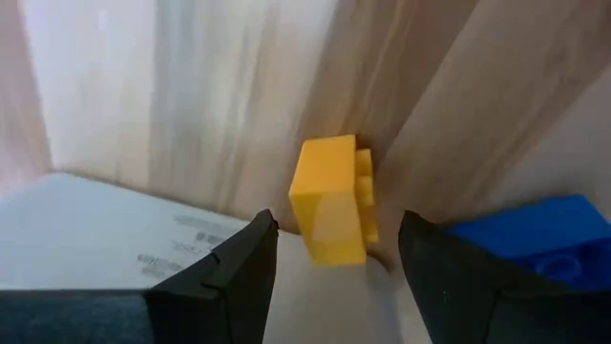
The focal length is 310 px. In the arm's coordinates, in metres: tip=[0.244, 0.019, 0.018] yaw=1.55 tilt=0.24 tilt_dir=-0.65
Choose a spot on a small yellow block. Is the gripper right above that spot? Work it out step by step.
Small yellow block: pixel (332, 199)
Spot straight below the gripper: (336, 228)
Error right in the picture ≈ -0.002 m
Error up in the picture ≈ 0.020 m
Picture right, in the arm's axes = (cos(yaw), sin(yaw)) = (cos(1.55), sin(1.55)) = (0.021, 1.000)
Picture up, in the arm's axes = (-sin(yaw), cos(yaw)) = (-1.000, 0.021)
Move = error right · picture right + error up · picture up = -0.002 · (0.021, 1.000) + 0.020 · (-1.000, 0.021) = (-0.020, -0.002) m
Goal = tip + move = (0.244, 0.019) + (-0.020, -0.002) = (0.224, 0.017) m
Length of the move = √((-0.020)² + (-0.002)²) = 0.02010 m
Lined up (within 0.02 m)? 0.02010 ≥ 0.02, so no
